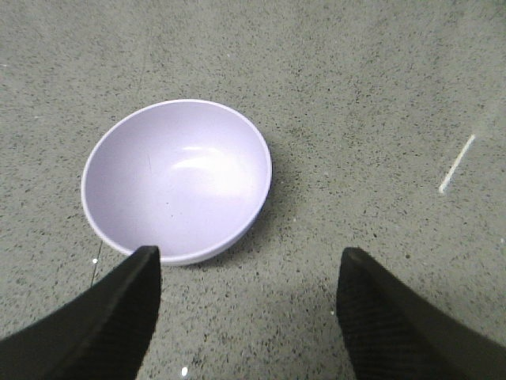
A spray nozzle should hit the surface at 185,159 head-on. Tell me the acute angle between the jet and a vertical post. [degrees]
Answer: about 33 degrees
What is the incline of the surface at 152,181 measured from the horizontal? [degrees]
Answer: about 28 degrees
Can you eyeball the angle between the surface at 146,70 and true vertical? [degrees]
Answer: about 90 degrees
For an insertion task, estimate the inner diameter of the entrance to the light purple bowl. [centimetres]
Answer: about 12.7 centimetres
